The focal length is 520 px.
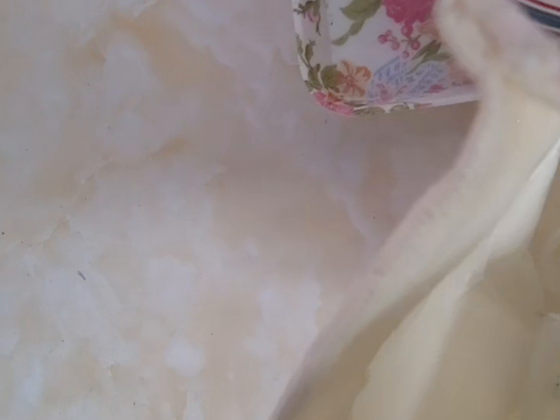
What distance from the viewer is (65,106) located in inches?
9.77

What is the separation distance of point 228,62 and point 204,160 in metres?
0.040

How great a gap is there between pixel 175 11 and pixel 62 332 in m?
0.143

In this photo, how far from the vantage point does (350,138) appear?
20.7cm

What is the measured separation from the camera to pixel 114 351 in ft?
0.773

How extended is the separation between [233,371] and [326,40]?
5.23 inches

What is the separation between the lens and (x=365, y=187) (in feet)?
0.669

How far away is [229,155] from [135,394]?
106 millimetres

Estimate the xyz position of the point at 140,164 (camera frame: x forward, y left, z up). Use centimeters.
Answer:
(23.5, 5.9, 1.9)

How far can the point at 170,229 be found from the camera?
23.0cm

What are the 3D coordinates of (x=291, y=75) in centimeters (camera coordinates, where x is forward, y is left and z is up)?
(21.5, -0.6, 5.2)

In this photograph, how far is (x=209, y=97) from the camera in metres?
0.226

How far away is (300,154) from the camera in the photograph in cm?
21.3

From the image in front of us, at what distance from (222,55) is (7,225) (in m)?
0.126

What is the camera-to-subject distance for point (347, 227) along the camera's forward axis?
0.206 meters

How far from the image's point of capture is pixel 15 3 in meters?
0.259

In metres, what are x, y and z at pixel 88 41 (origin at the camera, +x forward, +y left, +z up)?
(0.246, 0.084, 0.071)
